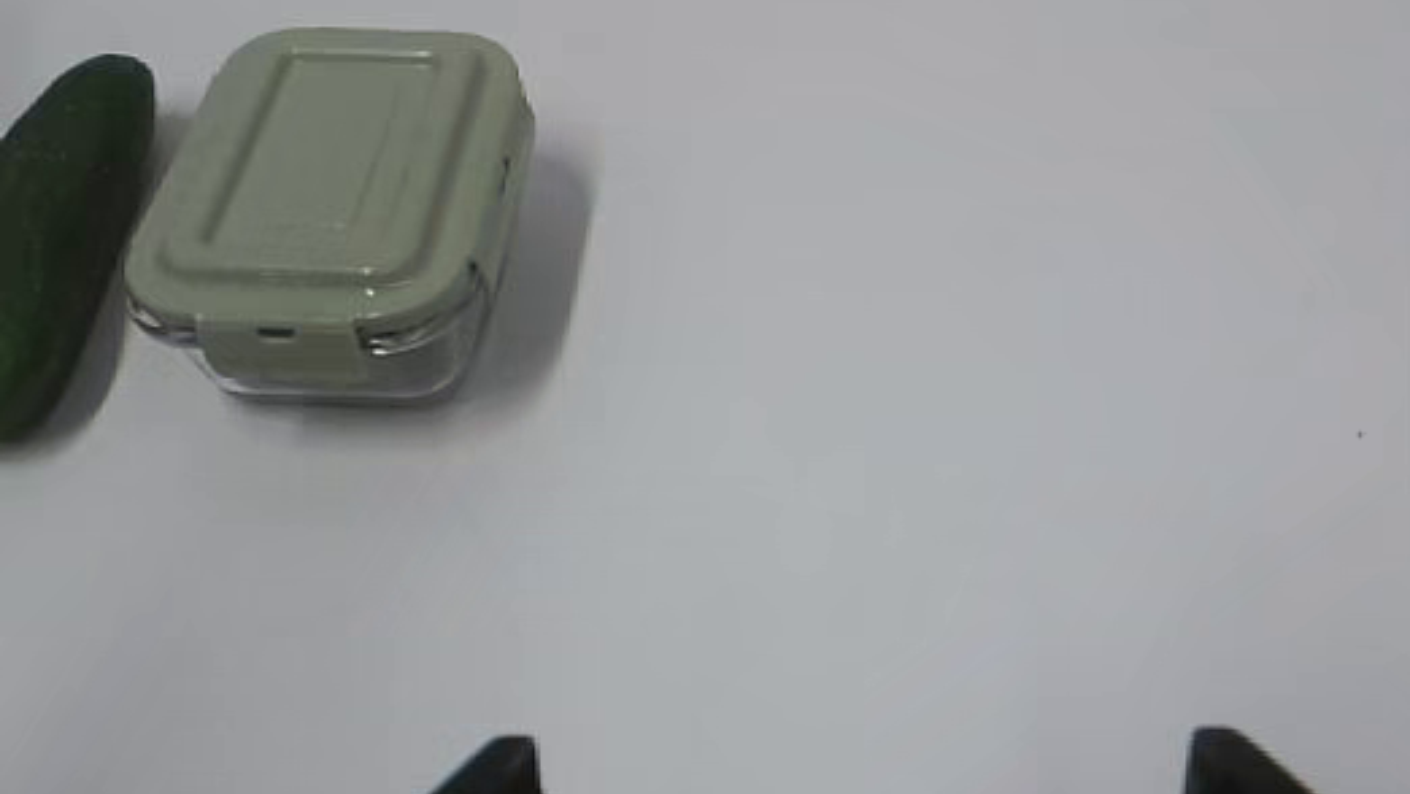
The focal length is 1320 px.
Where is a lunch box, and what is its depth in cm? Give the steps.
Location: (338, 209)
Opposite edges: (165, 173), (508, 249)
Size in pixels = sqrt((508 - 165)^2 + (249 - 173)^2) = 351 px
Actual size: about 11.0 cm
Depth = focal length * actual size / size in pixels = 1320 * 11.0 / 351 = 41.4 cm
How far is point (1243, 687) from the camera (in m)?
0.387
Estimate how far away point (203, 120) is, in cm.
43.6
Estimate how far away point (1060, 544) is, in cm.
41.4
